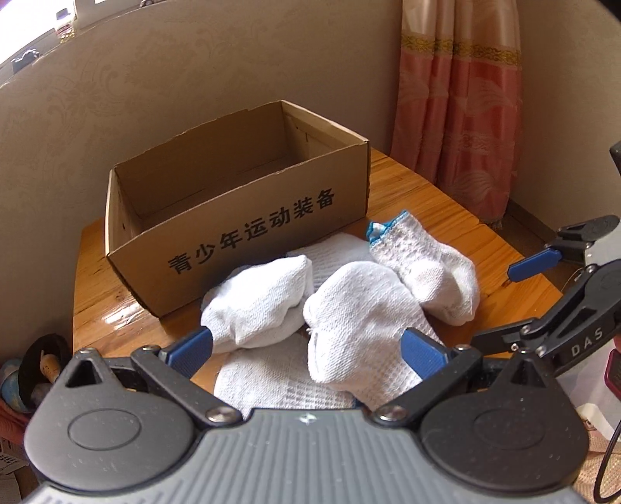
Query: From where this photo was taken, how far away is the surface at column 530, row 245?
Result: 995 mm
Query: From where this photo was taken, how far away is the surface at column 171, row 408?
Result: 54 mm
Query: From where this photo was taken, how far away is the surface at column 354, row 370?
Result: 176 mm
Query: From where this photo was taken, how far away is the surface at column 495, row 258?
Result: 304 mm
Query: From where this photo was taken, how far away is the surface at column 273, row 96?
Result: 642 mm
